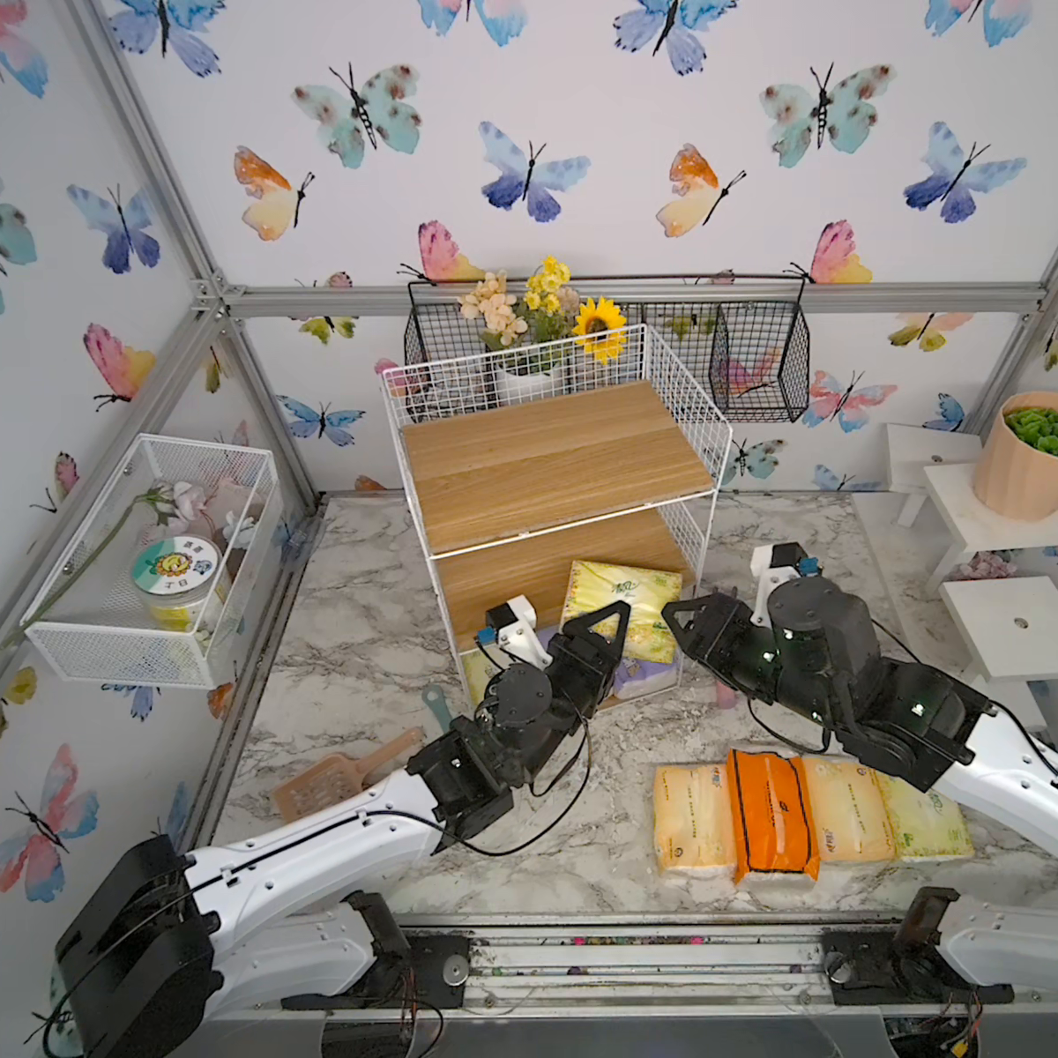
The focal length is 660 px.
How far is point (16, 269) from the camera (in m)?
0.659
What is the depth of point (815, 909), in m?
0.800
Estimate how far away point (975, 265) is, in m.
0.917
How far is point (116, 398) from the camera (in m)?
0.801
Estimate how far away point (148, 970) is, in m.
0.398
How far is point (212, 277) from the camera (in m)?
0.914
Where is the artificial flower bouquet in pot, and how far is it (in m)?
(532, 325), 0.867 m
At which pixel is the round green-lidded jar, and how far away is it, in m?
(175, 574), 0.659 m
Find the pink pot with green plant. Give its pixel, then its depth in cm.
(1039, 454), 79.0 cm
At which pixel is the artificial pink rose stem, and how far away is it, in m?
(223, 509), 0.800 m
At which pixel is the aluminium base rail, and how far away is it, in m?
(778, 974), 0.759 m
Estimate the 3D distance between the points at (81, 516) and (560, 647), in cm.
49.4
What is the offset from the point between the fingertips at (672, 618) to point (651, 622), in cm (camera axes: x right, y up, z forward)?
-2.2, -0.4, -0.2
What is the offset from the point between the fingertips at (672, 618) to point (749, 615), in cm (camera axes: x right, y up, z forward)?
6.1, 1.0, -8.6
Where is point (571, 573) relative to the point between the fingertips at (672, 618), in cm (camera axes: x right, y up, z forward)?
-10.7, 4.6, 3.8
